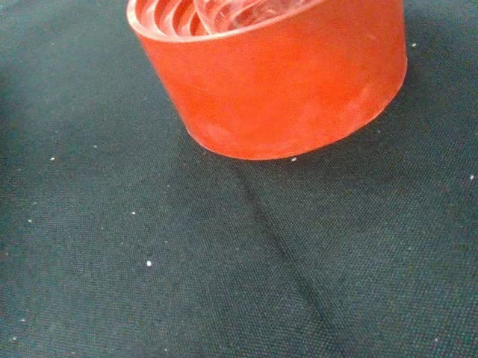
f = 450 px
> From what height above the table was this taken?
roughly 109 mm
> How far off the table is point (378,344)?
roughly 0 mm
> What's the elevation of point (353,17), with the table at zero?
roughly 39 mm
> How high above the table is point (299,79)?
roughly 29 mm
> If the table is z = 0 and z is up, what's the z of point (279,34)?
roughly 45 mm
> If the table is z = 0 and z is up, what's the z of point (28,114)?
roughly 0 mm
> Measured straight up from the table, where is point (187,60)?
roughly 42 mm
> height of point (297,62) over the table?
roughly 35 mm
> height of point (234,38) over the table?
roughly 48 mm
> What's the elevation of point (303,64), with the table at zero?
roughly 33 mm
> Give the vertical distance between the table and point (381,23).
roughly 30 mm
